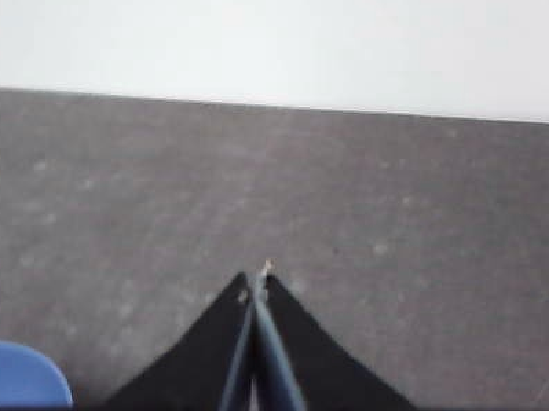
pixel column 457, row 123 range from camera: 0.76 m
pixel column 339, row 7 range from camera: 0.73 m
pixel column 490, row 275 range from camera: 0.53 m
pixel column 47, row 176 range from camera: 0.70 m
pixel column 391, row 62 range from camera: 0.76 m
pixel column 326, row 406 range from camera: 0.08 m
